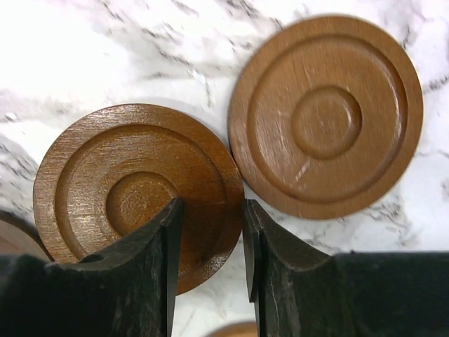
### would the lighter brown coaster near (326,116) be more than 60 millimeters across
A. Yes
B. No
A.

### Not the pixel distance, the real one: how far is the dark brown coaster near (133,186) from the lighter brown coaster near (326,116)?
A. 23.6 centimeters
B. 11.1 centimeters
B.

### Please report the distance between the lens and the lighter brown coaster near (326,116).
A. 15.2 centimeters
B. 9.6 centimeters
A.

